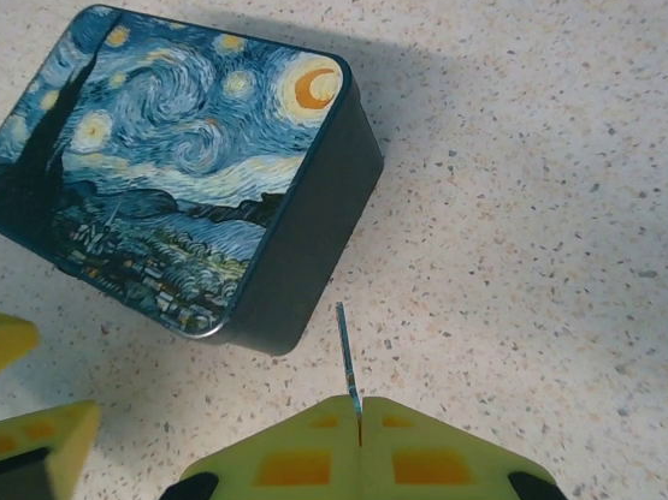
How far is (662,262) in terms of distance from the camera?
0.201 meters

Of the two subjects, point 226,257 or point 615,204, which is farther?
point 615,204

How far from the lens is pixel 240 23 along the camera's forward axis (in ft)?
1.078

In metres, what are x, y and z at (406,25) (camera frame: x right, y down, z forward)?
(0.044, -0.137, 0.285)

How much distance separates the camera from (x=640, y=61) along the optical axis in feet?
0.765

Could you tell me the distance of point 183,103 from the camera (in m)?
0.213

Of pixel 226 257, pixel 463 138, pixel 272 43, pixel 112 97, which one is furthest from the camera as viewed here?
pixel 463 138

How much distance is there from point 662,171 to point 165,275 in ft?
0.743

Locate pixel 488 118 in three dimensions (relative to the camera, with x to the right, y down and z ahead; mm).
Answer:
(83, -71, 248)

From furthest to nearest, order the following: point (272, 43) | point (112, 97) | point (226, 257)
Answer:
point (112, 97) > point (272, 43) > point (226, 257)

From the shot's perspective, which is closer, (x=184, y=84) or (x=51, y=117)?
(x=184, y=84)

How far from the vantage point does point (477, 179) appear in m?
0.239

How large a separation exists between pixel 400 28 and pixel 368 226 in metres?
0.131

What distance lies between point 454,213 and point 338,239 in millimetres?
60

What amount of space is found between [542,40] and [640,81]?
0.056 m

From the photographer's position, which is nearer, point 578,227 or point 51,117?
point 578,227

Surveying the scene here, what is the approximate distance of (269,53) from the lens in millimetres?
207

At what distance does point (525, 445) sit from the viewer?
19.5 centimetres

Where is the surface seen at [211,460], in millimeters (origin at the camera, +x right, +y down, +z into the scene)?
(-18, 31, 69)

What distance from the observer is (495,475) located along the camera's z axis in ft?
0.205

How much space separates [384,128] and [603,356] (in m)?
0.160

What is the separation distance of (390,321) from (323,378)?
43 mm

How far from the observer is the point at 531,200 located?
22.7 centimetres
